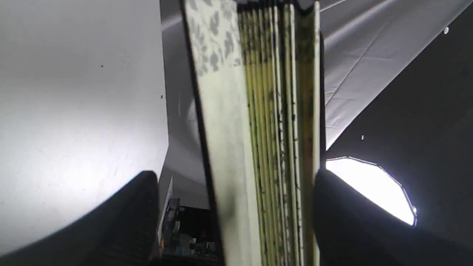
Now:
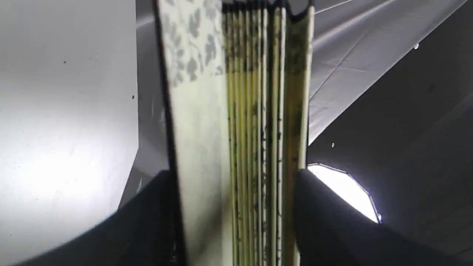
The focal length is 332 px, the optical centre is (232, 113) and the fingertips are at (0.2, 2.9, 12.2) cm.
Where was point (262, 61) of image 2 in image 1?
[275, 52]
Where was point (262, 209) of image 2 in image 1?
[283, 183]
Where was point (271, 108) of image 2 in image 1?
[286, 94]
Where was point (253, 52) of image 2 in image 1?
[267, 45]
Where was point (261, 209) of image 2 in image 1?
[281, 184]
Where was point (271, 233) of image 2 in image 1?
[291, 204]
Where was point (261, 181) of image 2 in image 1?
[280, 158]
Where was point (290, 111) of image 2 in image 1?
[304, 97]
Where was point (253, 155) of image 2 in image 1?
[272, 136]
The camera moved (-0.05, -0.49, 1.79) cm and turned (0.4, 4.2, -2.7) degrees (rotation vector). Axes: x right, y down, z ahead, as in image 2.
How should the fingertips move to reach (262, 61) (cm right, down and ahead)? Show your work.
Same point in image 1: (275, 52)
Lens distortion: small
Corrected for the turn = (275, 52) rotated by (-0.4, -4.2, 2.7) degrees = (253, 56)
Parallax in x = 253 - 262 = -9 px, too small to triangulate
Depth by eye: about 11.7 cm
Right of the camera = (x - centre x) * depth / focal length = (262 - 232) * 11.7 / 332 = 1.1 cm
Down from the camera = (y - centre y) * depth / focal length = (61 - 113) * 11.7 / 332 = -1.8 cm
From the fingertips = (right, down, depth) - fingertips = (1.1, -1.8, 11.7) - (0.2, 2.9, 12.2) = (0.9, -4.7, -0.5) cm
Between the fingers? no
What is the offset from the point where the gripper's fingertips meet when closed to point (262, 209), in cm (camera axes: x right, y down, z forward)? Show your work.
Same point in image 1: (283, 183)
Lens distortion: small
Corrected for the turn = (283, 183) rotated by (-0.4, -4.2, 2.7) degrees = (255, 187)
Parallax in y = 187 - 209 = -22 px
Pixels from centre = 187 - 113 = 74 px
Depth = (focal length * move down - pixels from centre * move ahead) / parallax = (332 * (-0.49) - 74 * 1.79) / (-22) = (-162.68 - 132.46) / (-22) = -295.14 / (-22) = 13.4 cm
Right of the camera = (x - centre x) * depth / focal length = (262 - 232) * 13.4 / 332 = 1.2 cm
Down from the camera = (y - centre y) * depth / focal length = (209 - 113) * 13.4 / 332 = 3.9 cm
From the fingertips = (right, down, depth) - fingertips = (1.2, 3.9, 13.4) - (0.2, 2.9, 12.2) = (1.0, 1.0, 1.2) cm
Between the fingers? maybe
